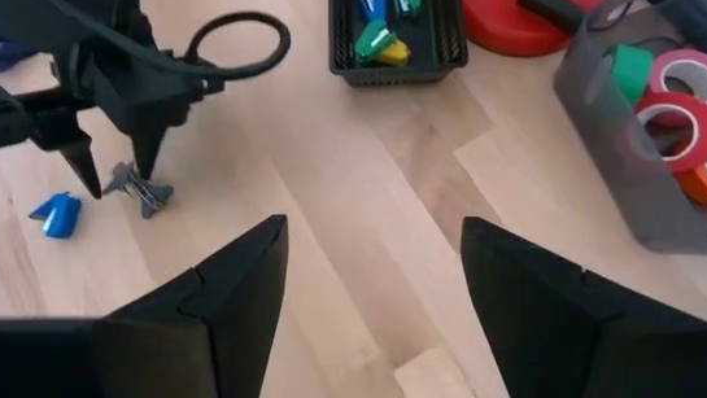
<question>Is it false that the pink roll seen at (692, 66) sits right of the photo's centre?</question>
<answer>no</answer>
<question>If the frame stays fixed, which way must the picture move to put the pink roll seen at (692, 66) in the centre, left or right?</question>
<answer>left</answer>
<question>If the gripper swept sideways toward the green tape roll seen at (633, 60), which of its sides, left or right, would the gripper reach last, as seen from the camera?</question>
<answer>right</answer>
